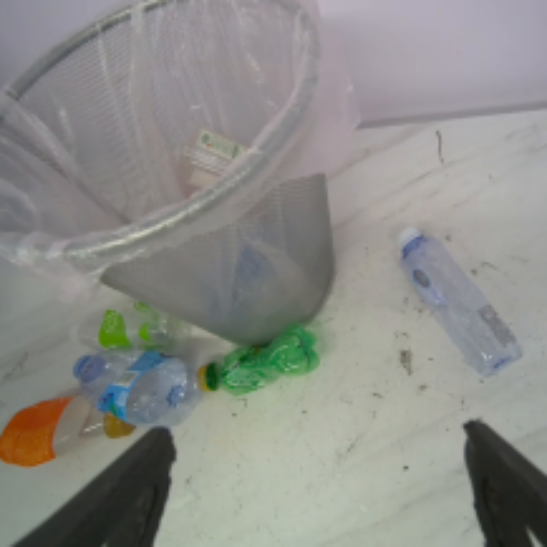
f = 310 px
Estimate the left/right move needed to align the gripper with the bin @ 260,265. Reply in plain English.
The lateral offset of the bin @ 260,265 from the gripper fingertips is 4.0 centimetres to the left.

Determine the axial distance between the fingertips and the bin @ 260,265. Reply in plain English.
Along where the gripper points, the separation between its tips and the bin @ 260,265 is 15.9 centimetres.

